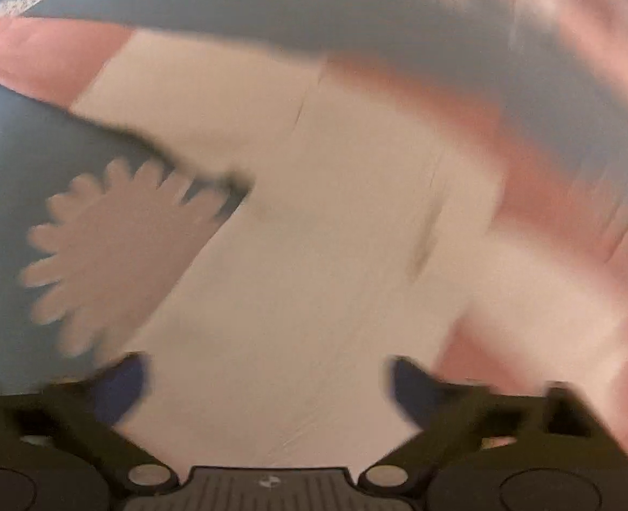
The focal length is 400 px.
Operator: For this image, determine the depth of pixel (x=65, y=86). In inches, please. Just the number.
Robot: 10.4
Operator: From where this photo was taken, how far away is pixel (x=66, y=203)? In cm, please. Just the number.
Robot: 22.4
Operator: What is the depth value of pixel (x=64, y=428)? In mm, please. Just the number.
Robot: 62
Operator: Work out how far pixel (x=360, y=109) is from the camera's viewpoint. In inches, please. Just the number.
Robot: 11.1
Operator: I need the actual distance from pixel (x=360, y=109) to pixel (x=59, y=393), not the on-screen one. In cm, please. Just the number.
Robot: 26.6
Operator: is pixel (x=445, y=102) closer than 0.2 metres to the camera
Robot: no
